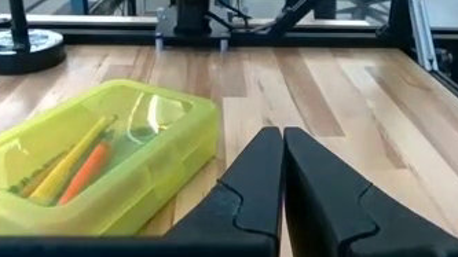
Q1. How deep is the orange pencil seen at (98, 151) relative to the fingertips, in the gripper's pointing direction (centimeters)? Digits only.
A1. 27.2

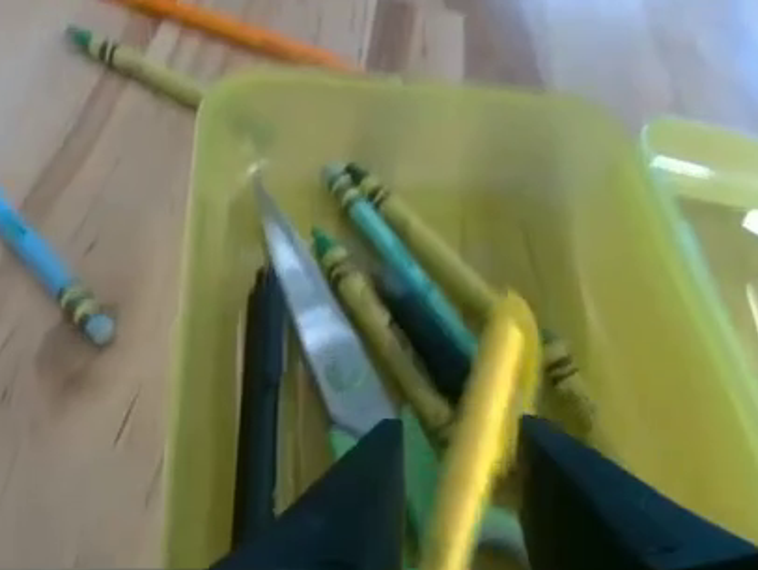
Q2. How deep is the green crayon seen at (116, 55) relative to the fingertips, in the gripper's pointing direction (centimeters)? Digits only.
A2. 16.3

